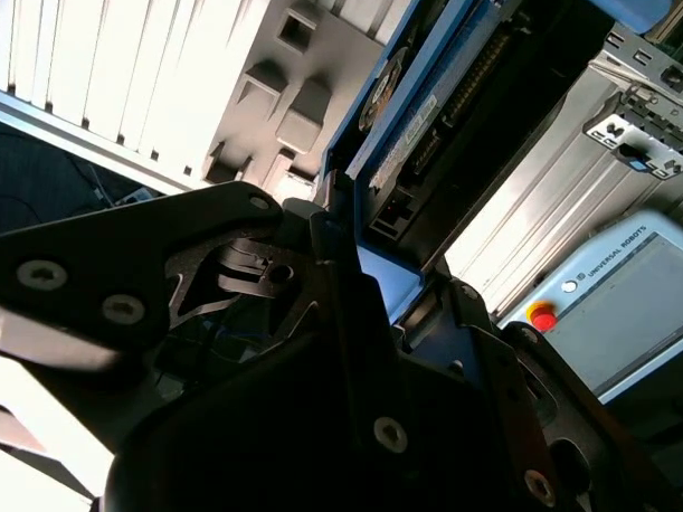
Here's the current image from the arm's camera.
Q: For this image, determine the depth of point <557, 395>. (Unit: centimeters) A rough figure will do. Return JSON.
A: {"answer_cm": 11}
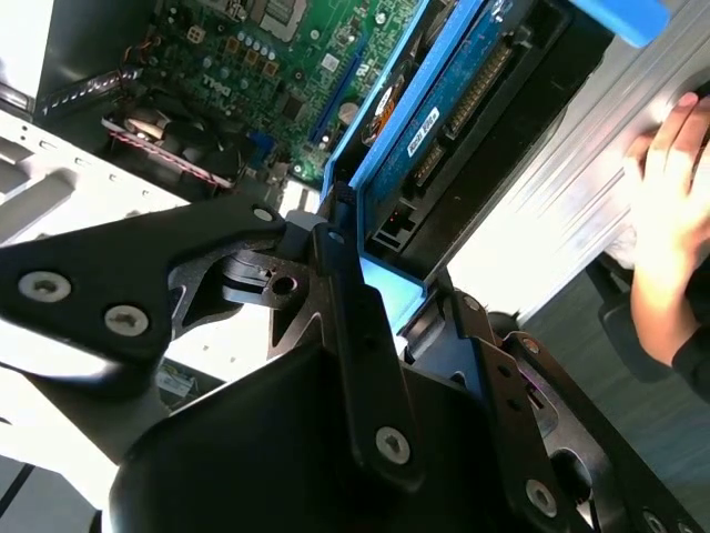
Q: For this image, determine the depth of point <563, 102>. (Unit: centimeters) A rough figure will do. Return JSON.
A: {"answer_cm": 11}
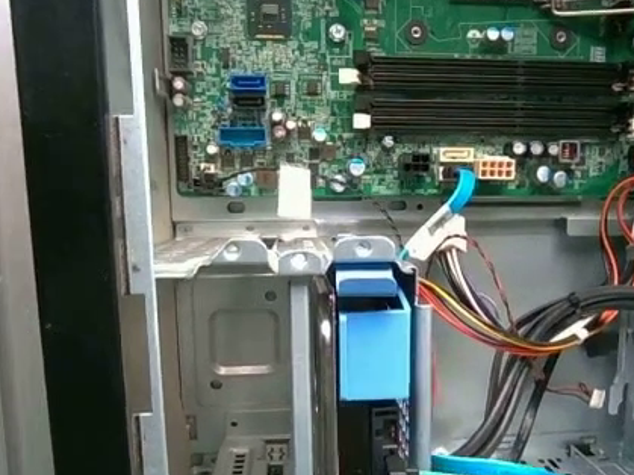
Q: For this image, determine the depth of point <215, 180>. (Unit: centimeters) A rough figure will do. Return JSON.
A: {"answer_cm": 31}
